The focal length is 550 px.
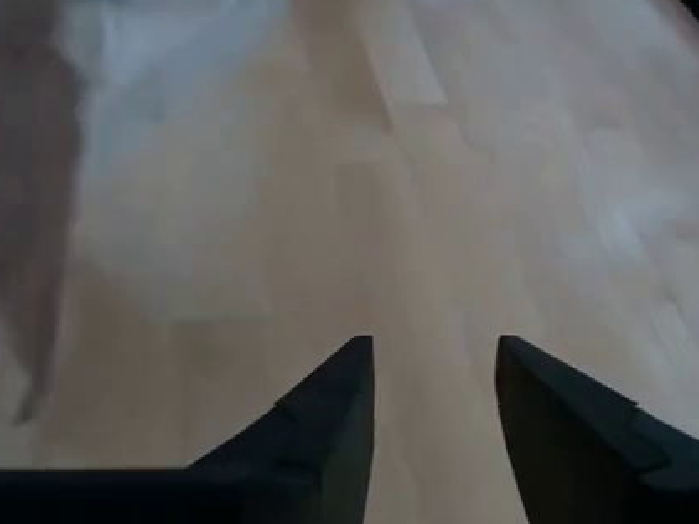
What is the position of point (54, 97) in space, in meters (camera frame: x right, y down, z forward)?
(-0.158, -0.088, 0.301)

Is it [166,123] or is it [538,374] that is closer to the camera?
[538,374]

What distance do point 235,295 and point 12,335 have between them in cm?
8.7

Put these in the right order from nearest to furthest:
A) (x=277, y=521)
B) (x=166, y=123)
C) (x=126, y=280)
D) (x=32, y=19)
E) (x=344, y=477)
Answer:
1. (x=277, y=521)
2. (x=344, y=477)
3. (x=126, y=280)
4. (x=166, y=123)
5. (x=32, y=19)

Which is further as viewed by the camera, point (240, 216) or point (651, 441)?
point (240, 216)

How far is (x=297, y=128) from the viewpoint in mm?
317

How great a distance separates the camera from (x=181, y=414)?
0.21m

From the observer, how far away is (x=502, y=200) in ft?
1.02

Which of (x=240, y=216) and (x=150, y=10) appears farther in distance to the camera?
(x=150, y=10)

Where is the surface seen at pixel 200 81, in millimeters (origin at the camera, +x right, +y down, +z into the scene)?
(-88, -107, 327)

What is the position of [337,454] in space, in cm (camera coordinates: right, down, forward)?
(-0.1, 2.3, 6.6)

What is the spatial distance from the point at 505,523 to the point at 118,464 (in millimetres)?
147

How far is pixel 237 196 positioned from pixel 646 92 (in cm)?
32.5

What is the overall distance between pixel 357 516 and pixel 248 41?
13.25 inches

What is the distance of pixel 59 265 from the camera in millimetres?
244

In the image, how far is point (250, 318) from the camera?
24.2 cm

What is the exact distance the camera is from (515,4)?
44.7 cm

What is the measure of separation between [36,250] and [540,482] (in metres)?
0.24

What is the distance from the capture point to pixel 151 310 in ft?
0.78

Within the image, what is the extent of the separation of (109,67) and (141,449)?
0.22m

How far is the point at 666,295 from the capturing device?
28.6 centimetres

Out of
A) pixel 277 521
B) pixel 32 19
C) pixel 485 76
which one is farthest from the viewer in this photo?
pixel 485 76

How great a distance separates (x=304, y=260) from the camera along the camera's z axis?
0.27 m
